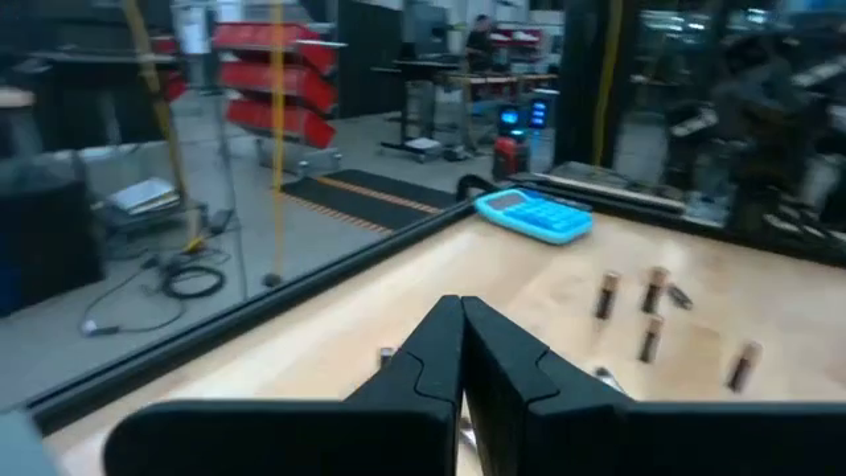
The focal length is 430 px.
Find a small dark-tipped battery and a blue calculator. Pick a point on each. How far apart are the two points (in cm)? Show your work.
Small dark-tipped battery: at (658, 273), depth ≈ 44.1 cm
Blue calculator: at (521, 210), depth ≈ 63.3 cm
Gap in the image plane ≈ 12.7 cm
Depth gap = 63.3 - 44.1 = 19.2 cm
Distance = sqrt(gap in the image plane^2 + depth gap^2) = sqrt(12.7^2 + 19.2^2) = 23.0 cm
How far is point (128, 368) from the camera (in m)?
0.300
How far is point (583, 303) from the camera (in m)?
0.448
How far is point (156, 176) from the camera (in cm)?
301.4
